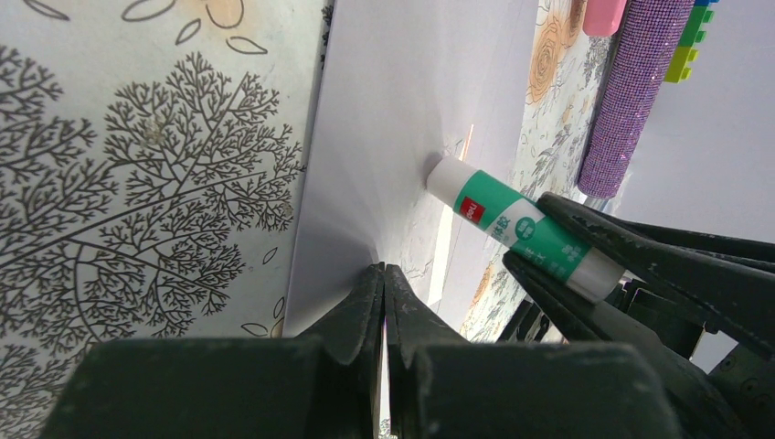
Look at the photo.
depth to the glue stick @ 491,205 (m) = 0.140
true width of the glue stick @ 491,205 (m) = 0.016
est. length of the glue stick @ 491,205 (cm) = 7.4
